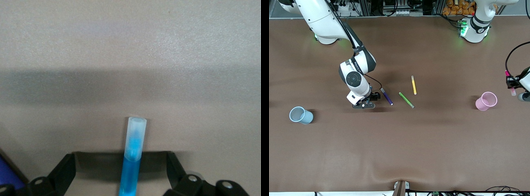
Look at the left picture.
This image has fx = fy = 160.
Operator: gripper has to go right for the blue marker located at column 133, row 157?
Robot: Yes.
